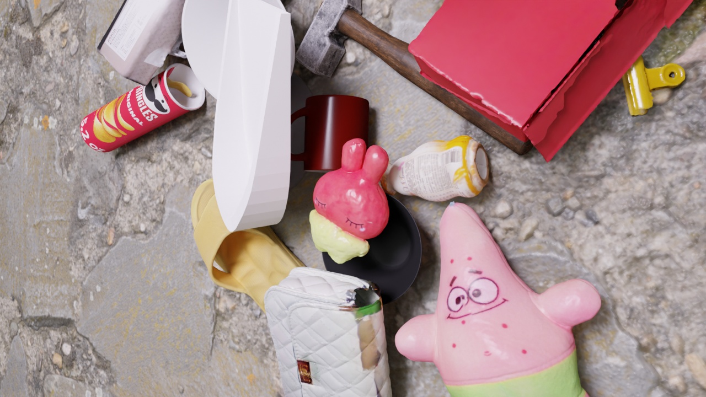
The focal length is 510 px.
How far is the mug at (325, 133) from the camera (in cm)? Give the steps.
Edge pixels: (291, 122), (368, 122)
Real span across the line of sight ≈ 8.9 cm
Apparent span = 368 − 291 = 77 px
Distance from the camera = focal length × real span / apparent span = 510 × 8.9 / 77 = 58.9 cm
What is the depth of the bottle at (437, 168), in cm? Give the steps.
Edge pixels: (384, 178), (488, 163)
Real span across the line of sight ≈ 10.9 cm
Apparent span = √((488 − 384)² + (178 − 163)²) = 105 px
Distance from the camera = focal length × real span / apparent span = 510 × 10.9 / 105 = 52.9 cm
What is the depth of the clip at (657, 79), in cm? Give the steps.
Edge pixels: (629, 114), (683, 68)
Real span across the line of sight ≈ 6.1 cm
Apparent span = √((683 − 629)² + (114 − 68)²) = 71 px
Distance from the camera = focal length × real span / apparent span = 510 × 6.1 / 71 = 43.8 cm
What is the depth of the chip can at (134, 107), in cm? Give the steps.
Edge pixels: (87, 145), (197, 79)
Real span across the line of sight ≈ 19.8 cm
Apparent span = √((197 − 87)² + (145 − 79)²) = 128 px
Distance from the camera = focal length × real span / apparent span = 510 × 19.8 / 128 = 78.9 cm
